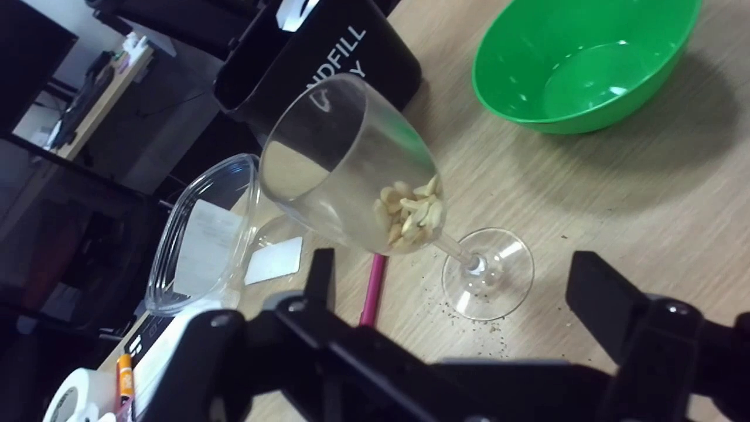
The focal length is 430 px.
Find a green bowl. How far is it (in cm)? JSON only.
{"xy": [576, 59], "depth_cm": 37.9}
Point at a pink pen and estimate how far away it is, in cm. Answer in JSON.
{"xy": [368, 315], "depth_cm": 41.1}
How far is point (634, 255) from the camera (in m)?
0.297
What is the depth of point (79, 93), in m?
2.397
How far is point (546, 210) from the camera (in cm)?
35.1
